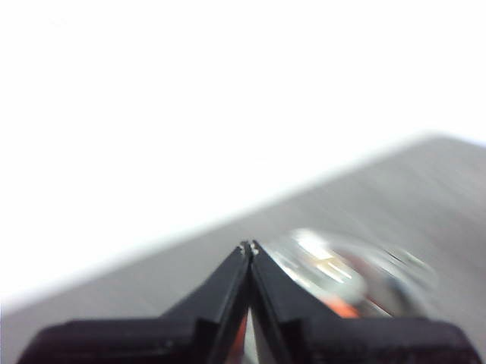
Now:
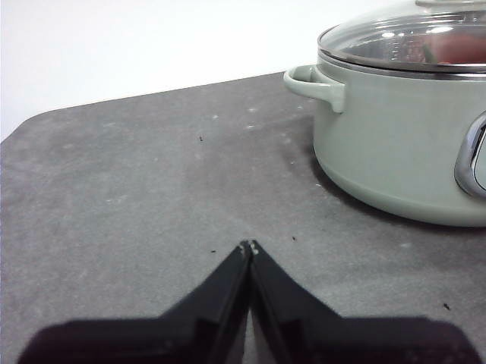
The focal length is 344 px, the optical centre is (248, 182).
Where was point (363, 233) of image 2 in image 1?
out of view
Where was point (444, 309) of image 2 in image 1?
out of view
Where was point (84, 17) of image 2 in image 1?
[5, 230]
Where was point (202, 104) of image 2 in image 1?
[135, 287]
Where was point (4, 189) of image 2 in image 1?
out of view
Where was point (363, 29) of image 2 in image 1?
hidden
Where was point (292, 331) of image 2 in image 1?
on the gripper
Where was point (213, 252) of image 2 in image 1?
out of view
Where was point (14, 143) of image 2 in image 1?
out of view
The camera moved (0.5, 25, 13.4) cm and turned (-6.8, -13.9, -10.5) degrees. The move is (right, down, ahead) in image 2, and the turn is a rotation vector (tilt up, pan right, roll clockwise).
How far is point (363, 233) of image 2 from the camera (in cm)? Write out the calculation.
In image 1: out of view, so can't triangulate
Depth by eye ≈ 30.6 cm
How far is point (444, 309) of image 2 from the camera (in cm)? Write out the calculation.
In image 1: out of view, so can't triangulate
Depth by eye ≈ 23.4 cm
